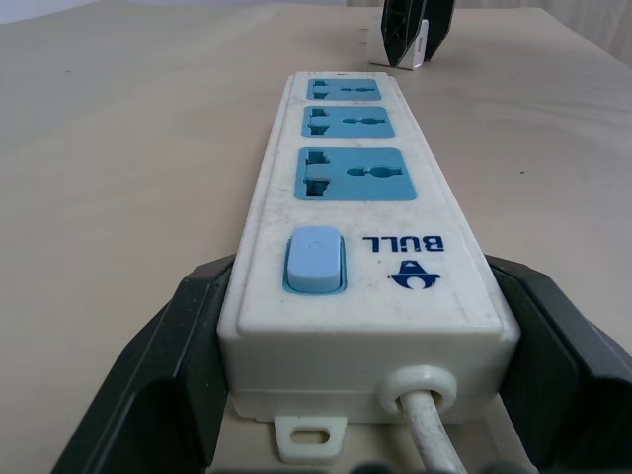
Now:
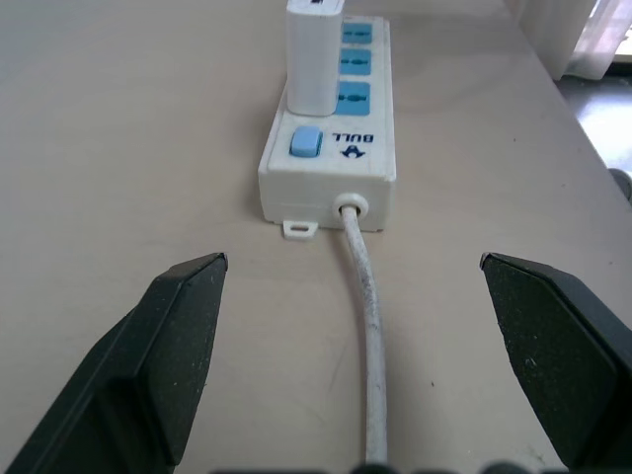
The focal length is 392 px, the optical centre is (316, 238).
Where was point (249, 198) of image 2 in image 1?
hidden
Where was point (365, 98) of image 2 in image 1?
moved
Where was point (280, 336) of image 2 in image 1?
out of view
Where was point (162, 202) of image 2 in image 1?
hidden
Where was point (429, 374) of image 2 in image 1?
out of view
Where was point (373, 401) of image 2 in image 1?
out of view
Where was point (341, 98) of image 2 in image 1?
moved
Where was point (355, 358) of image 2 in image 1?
out of view
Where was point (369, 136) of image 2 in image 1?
moved
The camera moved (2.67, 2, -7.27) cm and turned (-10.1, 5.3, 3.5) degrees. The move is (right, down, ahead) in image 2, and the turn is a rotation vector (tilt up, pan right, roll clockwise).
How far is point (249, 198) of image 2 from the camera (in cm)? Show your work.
In image 1: hidden, so can't triangulate
Estimated depth ≈ 18.5 cm
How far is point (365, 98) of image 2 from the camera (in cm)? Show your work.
In image 1: it moved, so can't triangulate
Estimated depth ≈ 18.9 cm
